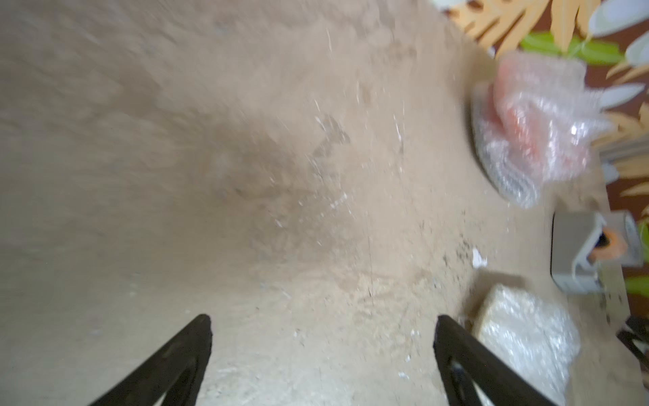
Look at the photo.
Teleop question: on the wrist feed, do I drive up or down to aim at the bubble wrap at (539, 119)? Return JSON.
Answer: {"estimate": "up"}
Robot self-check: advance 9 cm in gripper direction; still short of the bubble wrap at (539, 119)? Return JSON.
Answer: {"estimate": true}
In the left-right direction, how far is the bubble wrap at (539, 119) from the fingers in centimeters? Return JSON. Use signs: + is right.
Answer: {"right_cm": 23}
